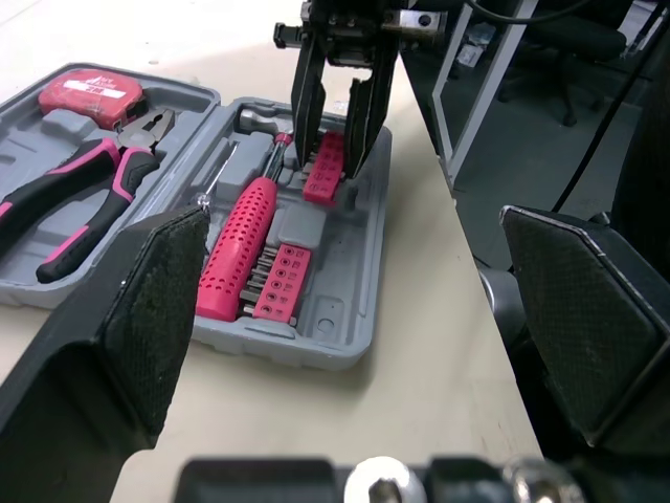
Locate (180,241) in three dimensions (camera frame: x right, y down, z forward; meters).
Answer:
(-0.030, -0.002, 0.079)

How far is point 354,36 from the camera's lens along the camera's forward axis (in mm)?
222

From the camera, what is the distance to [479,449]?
164 millimetres

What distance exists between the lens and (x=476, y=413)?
175mm

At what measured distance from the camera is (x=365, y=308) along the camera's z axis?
0.630 ft

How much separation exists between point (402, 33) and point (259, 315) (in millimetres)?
163

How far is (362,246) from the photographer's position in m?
0.232

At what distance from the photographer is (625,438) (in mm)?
62

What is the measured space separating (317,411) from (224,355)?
0.047 meters

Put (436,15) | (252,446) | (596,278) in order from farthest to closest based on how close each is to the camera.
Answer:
(436,15) → (252,446) → (596,278)

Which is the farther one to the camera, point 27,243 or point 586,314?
point 27,243

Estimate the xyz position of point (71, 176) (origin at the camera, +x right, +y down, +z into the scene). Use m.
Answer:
(-0.142, -0.039, 0.219)

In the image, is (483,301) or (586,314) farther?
(483,301)

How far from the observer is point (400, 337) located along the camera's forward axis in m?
0.196

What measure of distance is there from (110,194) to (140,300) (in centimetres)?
17.9

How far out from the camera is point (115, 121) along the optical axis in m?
0.253

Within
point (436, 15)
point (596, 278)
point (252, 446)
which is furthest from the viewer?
point (436, 15)

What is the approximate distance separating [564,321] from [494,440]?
0.383 ft

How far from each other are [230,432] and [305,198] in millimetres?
127

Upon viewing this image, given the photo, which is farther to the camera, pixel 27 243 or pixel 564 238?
pixel 27 243

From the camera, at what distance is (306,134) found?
23.8 cm

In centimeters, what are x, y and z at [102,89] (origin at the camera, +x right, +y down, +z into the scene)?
(-15.4, -10.5, 26.9)

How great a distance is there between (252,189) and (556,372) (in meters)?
0.184
